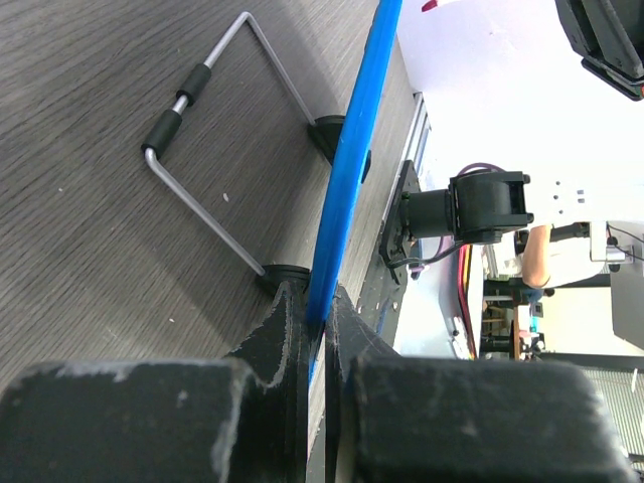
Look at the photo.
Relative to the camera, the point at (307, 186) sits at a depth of 13.1 inches.
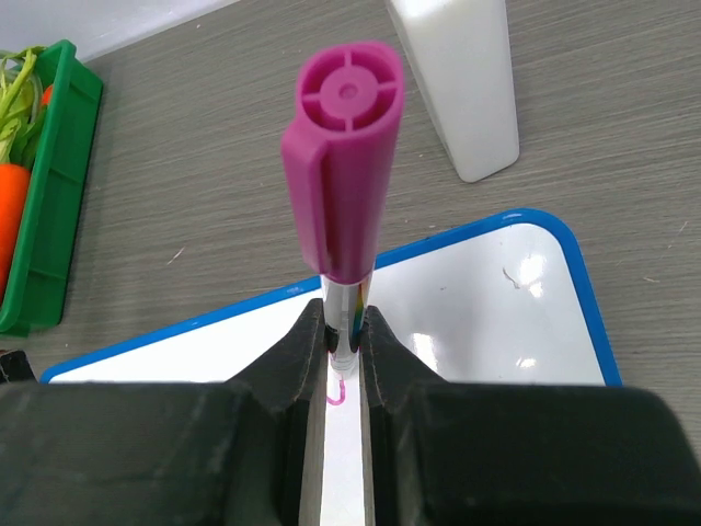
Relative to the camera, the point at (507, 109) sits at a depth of 9.9 inches.
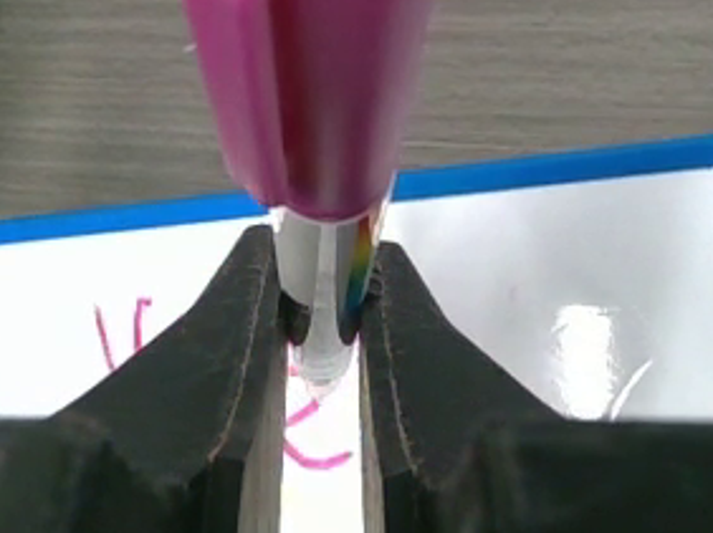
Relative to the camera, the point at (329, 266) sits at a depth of 4.0 inches.
